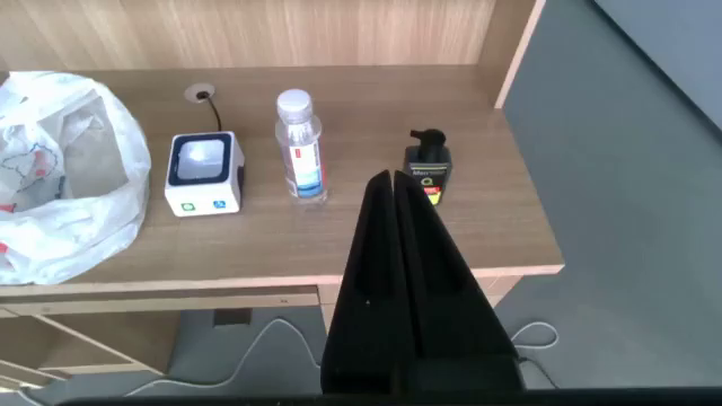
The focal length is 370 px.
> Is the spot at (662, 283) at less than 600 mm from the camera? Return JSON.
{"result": false}
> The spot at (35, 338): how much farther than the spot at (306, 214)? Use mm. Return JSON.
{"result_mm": 378}
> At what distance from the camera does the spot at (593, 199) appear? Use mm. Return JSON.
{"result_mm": 1518}
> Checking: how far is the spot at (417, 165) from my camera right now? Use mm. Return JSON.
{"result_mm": 513}
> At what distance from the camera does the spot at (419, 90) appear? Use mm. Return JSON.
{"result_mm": 754}
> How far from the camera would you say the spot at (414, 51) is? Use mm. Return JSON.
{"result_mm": 737}
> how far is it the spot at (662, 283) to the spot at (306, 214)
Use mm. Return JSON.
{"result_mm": 1450}
